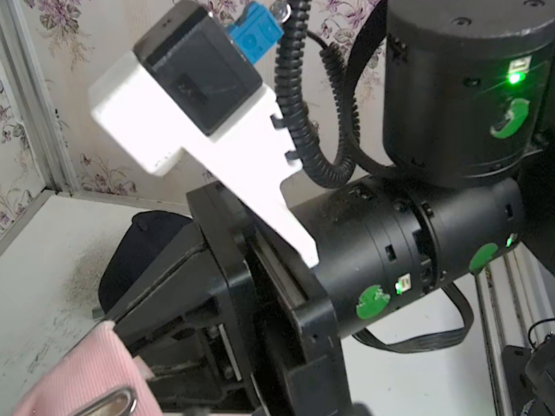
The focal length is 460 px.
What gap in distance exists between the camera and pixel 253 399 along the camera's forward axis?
18.9cm

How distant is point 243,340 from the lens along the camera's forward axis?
175mm

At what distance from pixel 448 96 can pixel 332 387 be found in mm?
101

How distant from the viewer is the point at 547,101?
171 millimetres

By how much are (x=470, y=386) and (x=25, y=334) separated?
56.4cm

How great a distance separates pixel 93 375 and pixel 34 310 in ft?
1.842

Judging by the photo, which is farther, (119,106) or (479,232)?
(479,232)

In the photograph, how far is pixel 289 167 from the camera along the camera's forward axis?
17.4 centimetres

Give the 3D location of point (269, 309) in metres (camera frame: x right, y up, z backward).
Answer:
(-0.003, -0.034, -0.174)

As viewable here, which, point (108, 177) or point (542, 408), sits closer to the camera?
point (542, 408)

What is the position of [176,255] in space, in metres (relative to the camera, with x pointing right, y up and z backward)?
(-0.040, -0.017, -0.187)

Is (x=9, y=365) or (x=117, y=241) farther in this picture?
(x=117, y=241)

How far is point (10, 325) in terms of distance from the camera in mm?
633

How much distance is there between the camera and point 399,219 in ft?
0.620

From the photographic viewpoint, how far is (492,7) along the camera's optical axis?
0.151 meters

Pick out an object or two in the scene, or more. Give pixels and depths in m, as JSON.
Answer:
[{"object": "oval eyelet", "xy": [101, 415], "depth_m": 0.156}]

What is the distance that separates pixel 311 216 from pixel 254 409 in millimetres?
76

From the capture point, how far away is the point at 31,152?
81.6cm
